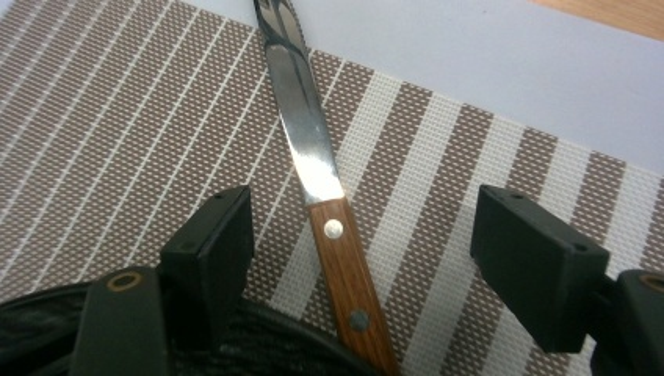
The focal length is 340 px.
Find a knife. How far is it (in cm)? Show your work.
Location: (317, 184)
Endpoints: (304, 193), (340, 183)
Span in pixels = √((340 - 304)² + (193 - 183)²) = 37 px
True span ≈ 1.2 cm
Depth = focal length × true span / span in pixels = 340 × 1.2 / 37 = 11.0 cm
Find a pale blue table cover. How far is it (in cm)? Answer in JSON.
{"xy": [470, 54], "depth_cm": 12.5}
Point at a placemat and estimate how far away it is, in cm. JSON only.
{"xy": [118, 141], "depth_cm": 12.5}
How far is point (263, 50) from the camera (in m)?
0.129
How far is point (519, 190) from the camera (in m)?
0.113
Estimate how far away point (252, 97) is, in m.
0.126
